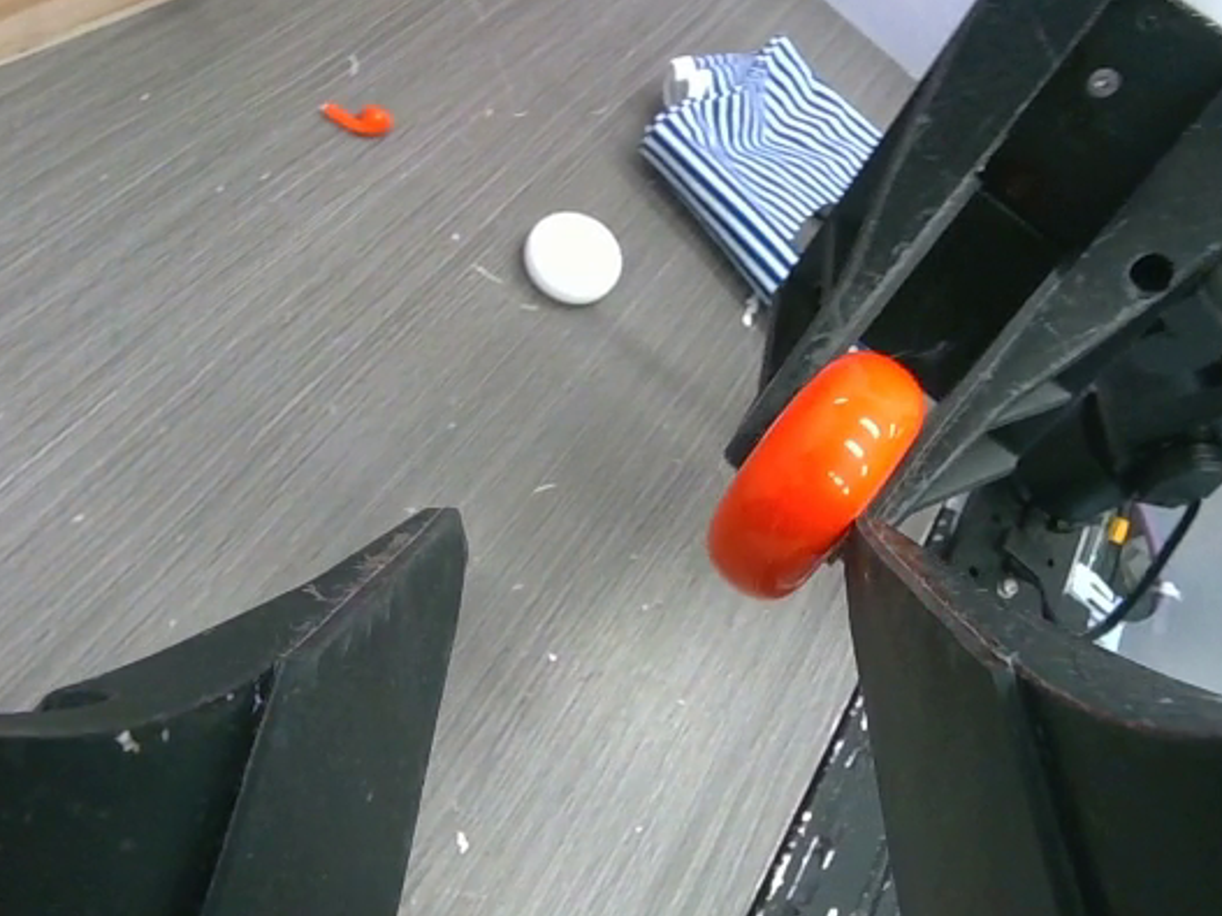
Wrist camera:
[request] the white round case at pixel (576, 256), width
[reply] 5.0 cm
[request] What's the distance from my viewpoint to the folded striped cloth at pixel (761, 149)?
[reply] 54.5 cm
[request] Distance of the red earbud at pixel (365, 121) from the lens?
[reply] 45.2 cm
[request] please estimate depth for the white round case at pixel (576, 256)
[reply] 46.0 cm
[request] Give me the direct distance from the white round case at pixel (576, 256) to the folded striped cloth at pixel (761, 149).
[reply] 15.6 cm
